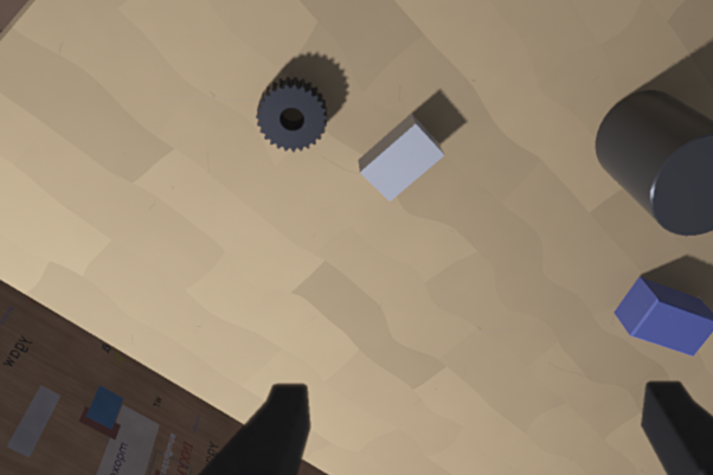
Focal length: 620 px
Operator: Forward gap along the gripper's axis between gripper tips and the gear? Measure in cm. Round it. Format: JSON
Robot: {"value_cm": 17}
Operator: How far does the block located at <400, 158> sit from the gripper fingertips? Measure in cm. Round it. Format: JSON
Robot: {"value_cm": 18}
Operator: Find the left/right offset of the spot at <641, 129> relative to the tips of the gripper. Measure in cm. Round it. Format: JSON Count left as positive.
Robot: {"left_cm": -9}
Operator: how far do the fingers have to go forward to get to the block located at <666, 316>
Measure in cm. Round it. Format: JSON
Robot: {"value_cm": 21}
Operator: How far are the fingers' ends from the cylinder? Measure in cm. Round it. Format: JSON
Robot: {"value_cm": 17}
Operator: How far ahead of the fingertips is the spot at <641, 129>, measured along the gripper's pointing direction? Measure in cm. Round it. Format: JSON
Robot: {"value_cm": 17}
